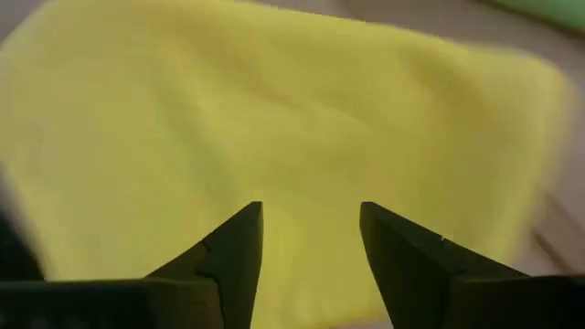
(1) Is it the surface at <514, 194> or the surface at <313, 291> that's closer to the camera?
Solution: surface at <514, 194>
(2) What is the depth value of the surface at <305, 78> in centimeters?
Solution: 18.7
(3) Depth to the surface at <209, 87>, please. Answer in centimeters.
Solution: 20.4
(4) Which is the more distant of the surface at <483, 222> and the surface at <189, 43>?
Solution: surface at <189, 43>
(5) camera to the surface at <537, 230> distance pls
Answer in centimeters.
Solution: 16.5
